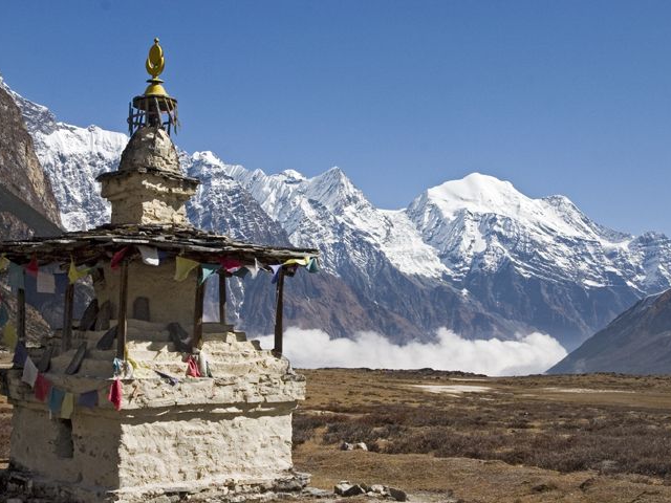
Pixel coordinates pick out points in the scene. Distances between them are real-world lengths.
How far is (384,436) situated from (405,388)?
44031 mm

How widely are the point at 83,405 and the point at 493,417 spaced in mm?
27435

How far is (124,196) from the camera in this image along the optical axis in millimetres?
21355

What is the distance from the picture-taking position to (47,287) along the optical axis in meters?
20.2

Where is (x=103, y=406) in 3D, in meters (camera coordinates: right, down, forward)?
(-4.45, 2.96, 17.40)

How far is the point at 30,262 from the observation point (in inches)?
808

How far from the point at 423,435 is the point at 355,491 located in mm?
12477

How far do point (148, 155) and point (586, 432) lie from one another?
21172 mm

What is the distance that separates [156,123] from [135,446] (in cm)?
830

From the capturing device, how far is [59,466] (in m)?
19.0

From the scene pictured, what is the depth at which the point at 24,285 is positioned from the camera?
21.0 meters

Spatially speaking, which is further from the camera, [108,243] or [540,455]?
[540,455]

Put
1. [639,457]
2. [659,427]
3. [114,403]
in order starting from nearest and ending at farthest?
[114,403] → [639,457] → [659,427]

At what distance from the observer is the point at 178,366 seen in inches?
730

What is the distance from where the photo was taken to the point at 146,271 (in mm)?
19525

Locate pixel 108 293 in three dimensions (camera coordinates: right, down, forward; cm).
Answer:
(-501, 94, 2004)

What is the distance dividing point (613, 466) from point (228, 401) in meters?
11.7

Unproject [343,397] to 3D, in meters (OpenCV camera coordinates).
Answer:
(0.49, 9.16, 56.84)

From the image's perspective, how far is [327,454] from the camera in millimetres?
27532

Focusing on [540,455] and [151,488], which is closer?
[151,488]

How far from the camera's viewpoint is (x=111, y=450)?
57.7ft

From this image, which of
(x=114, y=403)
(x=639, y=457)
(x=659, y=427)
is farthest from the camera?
(x=659, y=427)

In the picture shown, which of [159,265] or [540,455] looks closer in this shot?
[159,265]
